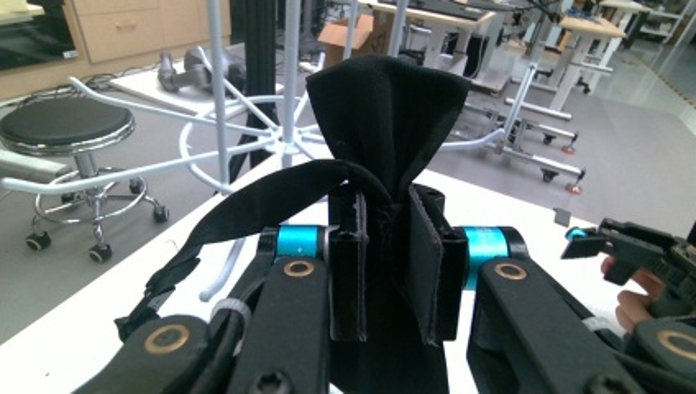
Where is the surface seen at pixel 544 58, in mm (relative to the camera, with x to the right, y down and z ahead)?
(1927, -1366, 3481)

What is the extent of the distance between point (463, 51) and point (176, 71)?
1.90 meters

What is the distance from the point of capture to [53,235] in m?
1.21

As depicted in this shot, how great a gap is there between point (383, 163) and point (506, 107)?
2864mm

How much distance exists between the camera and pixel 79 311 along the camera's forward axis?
0.33m

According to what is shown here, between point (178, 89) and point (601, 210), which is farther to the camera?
point (178, 89)

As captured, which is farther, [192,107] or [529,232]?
[192,107]

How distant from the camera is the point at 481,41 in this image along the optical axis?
2.89m

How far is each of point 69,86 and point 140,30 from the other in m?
0.59

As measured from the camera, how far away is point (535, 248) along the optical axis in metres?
0.47

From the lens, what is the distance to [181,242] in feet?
1.35

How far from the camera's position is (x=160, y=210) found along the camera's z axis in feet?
4.27

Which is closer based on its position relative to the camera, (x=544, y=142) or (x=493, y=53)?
(x=544, y=142)

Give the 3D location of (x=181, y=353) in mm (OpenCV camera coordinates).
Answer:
(-25, 23, 53)

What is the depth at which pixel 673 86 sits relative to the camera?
12.171ft

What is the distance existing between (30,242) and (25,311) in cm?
25.1

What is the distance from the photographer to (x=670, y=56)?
13.601 ft
